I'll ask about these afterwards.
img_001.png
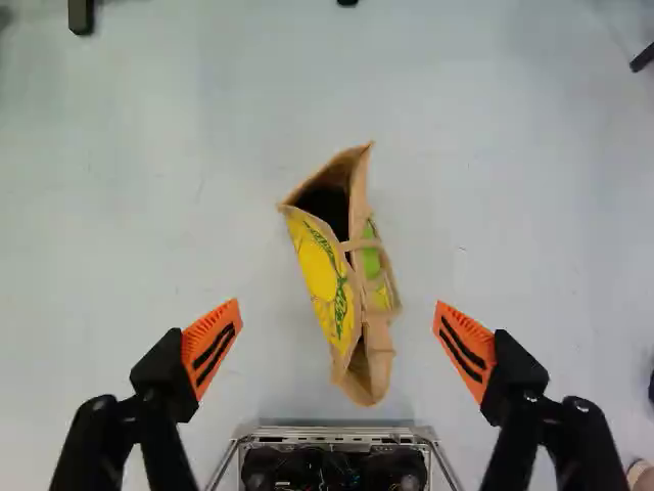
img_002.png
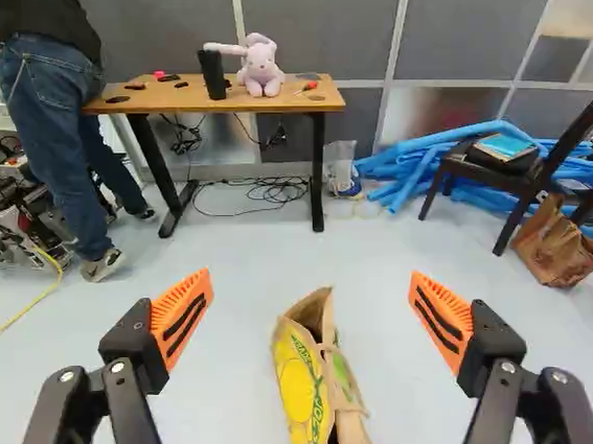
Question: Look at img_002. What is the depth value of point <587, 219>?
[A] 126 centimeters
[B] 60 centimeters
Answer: [A] 126 centimeters

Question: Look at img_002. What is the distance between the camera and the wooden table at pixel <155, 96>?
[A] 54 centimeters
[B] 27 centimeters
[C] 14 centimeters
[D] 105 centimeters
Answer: [D] 105 centimeters

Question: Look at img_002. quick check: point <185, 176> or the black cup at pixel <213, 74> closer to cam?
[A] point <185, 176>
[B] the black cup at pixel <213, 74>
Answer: [B] the black cup at pixel <213, 74>

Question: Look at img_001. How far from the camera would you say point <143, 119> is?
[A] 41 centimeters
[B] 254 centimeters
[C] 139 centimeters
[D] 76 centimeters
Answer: [D] 76 centimeters

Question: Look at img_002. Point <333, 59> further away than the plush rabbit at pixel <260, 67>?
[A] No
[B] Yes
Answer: [B] Yes

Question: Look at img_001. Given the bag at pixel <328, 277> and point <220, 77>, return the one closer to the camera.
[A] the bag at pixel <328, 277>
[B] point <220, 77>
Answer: [A] the bag at pixel <328, 277>

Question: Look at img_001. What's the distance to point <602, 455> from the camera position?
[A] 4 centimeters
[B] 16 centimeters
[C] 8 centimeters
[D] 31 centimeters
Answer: [C] 8 centimeters

